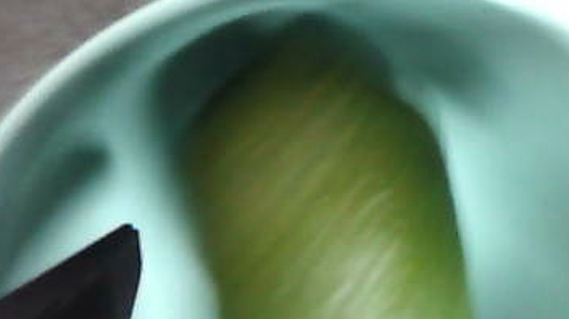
In the image from the wrist camera, what shift lines the gripper up on the avocado? Answer: 0.7cm to the left, 0.0cm down
